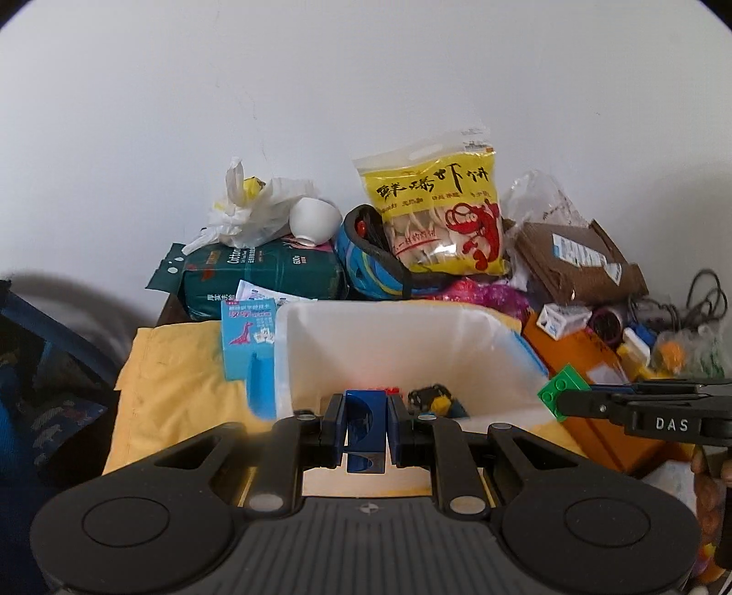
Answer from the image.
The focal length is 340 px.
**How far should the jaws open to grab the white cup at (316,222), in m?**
The white cup at (316,222) measures 0.092 metres across.

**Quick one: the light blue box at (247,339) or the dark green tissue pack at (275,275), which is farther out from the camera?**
Of the two, the dark green tissue pack at (275,275) and the light blue box at (247,339), the farther is the dark green tissue pack.

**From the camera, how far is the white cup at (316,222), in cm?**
The distance between the lens and the white cup at (316,222) is 58.4 centimetres.

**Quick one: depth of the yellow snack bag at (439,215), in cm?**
The estimated depth of the yellow snack bag at (439,215) from the camera is 59.5 centimetres.

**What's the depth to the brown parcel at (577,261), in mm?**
Relative to the camera, the brown parcel at (577,261) sits at a depth of 546 millimetres.

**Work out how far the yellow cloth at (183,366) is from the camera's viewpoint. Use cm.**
Measured from the camera, the yellow cloth at (183,366) is 40.4 centimetres away.

